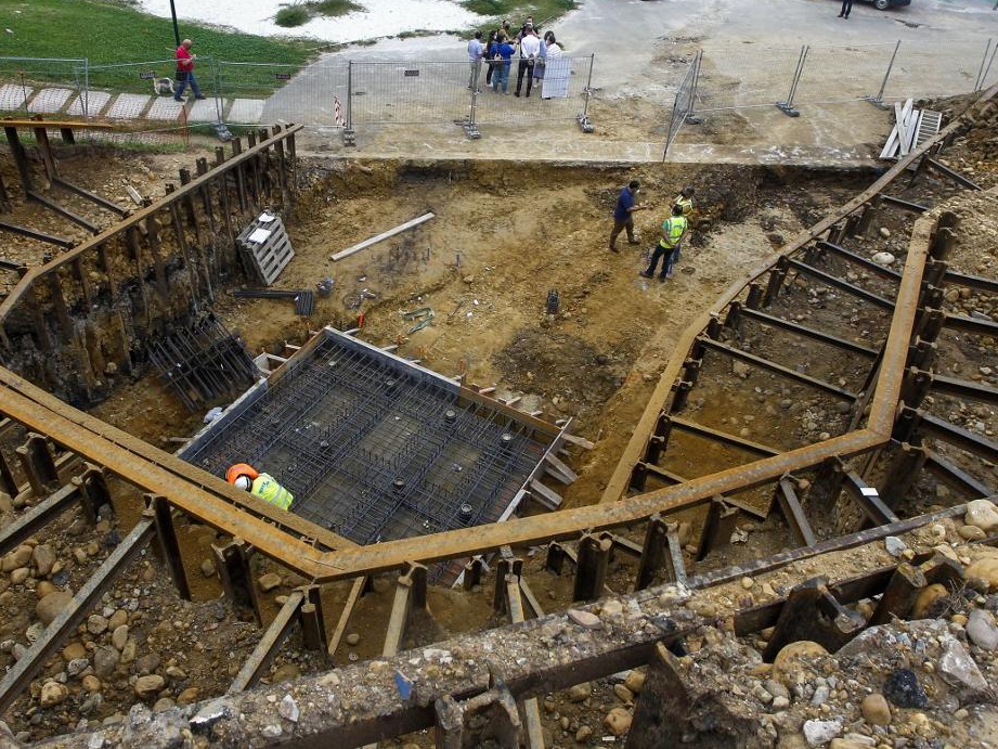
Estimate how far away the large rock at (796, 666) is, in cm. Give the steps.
Edge pixels: (776, 681), (815, 642)
Physical size ≈ 28.3 cm
Apparent size = √((815 - 776)² + (681 - 642)²) = 55 px
Focal length ≈ 760 px
Depth = focal length · physical size / apparent size = 760 · 28.3 / 55 = 391.1 cm
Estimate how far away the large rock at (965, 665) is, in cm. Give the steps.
Edge pixels: (943, 638), (981, 697)
Physical size ≈ 34.1 cm
Apparent size = √((981 - 943)² + (697 - 638)²) = 70 px
Depth = focal length · physical size / apparent size = 760 · 34.1 / 70 = 370.2 cm
